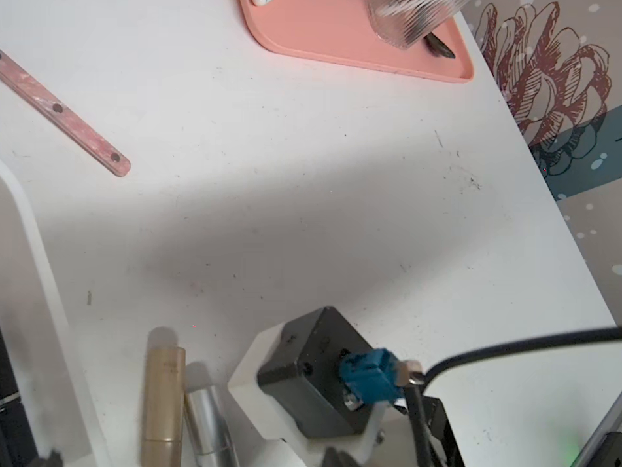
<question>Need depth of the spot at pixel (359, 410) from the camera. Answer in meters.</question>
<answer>~0.16 meters</answer>
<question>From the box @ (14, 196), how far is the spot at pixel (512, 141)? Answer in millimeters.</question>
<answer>~674 millimeters</answer>
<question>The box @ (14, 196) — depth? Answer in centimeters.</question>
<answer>~16 centimeters</answer>
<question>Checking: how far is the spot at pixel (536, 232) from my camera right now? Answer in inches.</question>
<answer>~26 inches</answer>
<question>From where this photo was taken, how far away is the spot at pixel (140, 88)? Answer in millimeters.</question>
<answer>~305 millimeters</answer>
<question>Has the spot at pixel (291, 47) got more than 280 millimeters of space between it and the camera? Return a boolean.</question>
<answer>true</answer>
